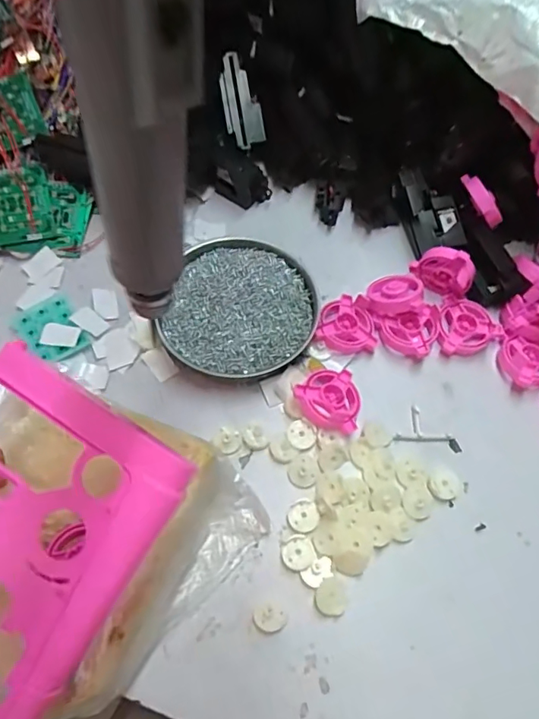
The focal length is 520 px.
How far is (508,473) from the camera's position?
400 mm

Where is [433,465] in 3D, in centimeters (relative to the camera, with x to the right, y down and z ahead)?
(12.6, 8.1, 39.8)

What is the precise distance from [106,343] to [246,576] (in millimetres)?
216

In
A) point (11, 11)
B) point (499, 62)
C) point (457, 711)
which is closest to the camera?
point (457, 711)

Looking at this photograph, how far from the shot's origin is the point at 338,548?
1.199 feet

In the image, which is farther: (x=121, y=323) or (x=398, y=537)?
(x=121, y=323)

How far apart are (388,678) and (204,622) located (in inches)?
4.91

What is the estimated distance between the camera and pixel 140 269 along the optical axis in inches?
9.49

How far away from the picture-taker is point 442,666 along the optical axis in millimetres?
342

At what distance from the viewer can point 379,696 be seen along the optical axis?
334mm

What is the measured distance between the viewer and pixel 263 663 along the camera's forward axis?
33.8cm

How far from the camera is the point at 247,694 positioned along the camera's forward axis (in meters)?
0.330

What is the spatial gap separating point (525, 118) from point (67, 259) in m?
0.422

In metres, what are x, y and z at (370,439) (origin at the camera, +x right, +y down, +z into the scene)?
(0.078, 0.062, 0.400)

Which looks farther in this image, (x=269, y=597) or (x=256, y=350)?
(x=256, y=350)

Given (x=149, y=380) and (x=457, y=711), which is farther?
(x=149, y=380)

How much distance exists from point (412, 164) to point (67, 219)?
32.6cm

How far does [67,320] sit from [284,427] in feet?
0.662

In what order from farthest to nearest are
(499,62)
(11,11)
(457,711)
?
(11,11) > (499,62) > (457,711)

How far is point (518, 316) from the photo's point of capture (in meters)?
0.436

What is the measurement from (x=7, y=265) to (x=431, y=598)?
0.440 meters

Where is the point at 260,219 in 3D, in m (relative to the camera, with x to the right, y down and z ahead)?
(-0.009, -0.137, 0.502)

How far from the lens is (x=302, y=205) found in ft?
1.679
